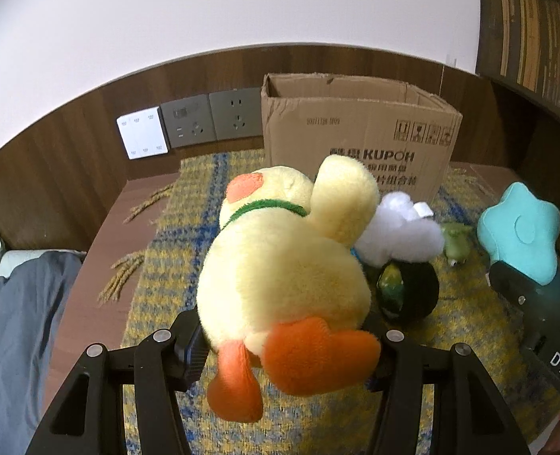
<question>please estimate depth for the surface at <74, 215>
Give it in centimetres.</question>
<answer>48.2cm.</answer>
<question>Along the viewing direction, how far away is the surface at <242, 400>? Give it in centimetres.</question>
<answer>5.8cm.</answer>
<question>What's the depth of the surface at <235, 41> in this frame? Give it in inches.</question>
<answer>12.2in.</answer>
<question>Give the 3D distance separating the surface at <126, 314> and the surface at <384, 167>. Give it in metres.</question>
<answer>0.344m.</answer>
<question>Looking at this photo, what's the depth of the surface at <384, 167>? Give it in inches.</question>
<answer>10.2in.</answer>
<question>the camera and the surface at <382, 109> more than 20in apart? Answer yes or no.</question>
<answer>No.</answer>
